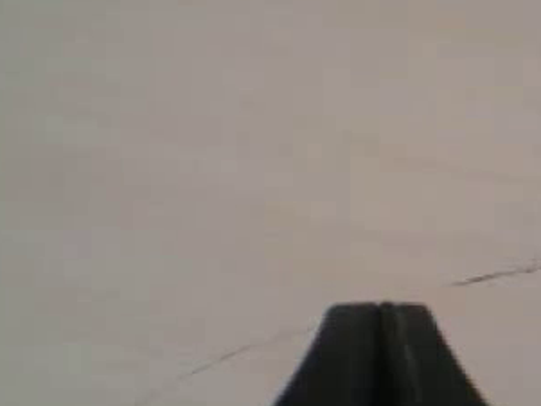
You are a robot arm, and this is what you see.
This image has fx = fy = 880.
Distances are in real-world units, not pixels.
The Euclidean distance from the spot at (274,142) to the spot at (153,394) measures 15.4 cm.
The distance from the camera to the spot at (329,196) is 40.9 cm.
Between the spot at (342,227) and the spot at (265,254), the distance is 3.8 cm.
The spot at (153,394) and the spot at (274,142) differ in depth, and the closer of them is the spot at (153,394).
